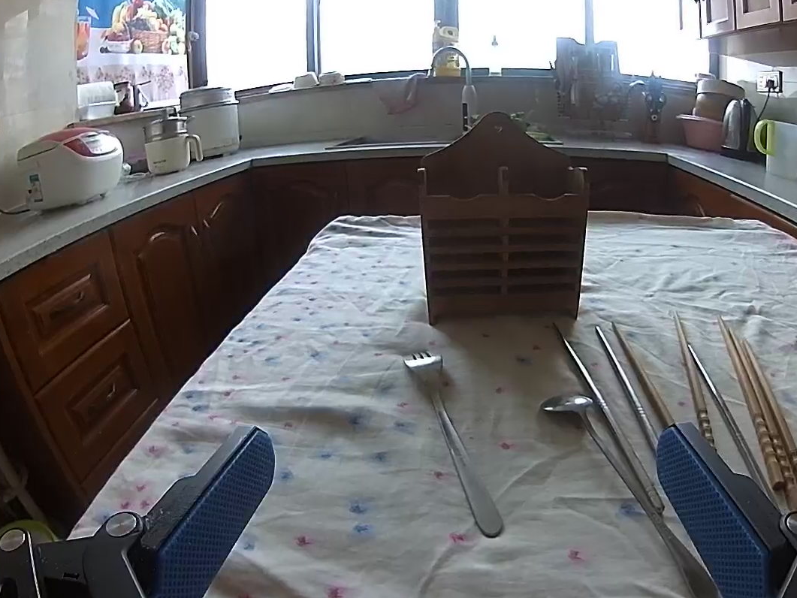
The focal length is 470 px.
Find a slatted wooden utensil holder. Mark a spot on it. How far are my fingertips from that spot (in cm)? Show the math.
Where the fingertips would meet: pixel (461, 414), depth ≈ 13.1 cm
Slatted wooden utensil holder: pixel (503, 201), depth ≈ 38.3 cm
Ahead = object depth − fingertip depth = 38.3 − 13.1 = 25.2 cm
Right of the fingertips ≈ 3.5 cm
Down from the fingertips ≈ -11.2 cm
Total distance = √(ahead² + right² + down²) = √(25.2² + 3.5² + (-11.2)²) = 27.8 cm
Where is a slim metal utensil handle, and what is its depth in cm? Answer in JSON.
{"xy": [624, 449], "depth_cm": 25.9}
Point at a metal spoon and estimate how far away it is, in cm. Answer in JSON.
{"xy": [703, 591], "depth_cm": 16.2}
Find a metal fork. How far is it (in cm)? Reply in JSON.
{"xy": [424, 364], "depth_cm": 33.6}
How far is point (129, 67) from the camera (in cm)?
146.3
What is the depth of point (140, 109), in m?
1.446
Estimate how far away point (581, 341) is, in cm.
38.7
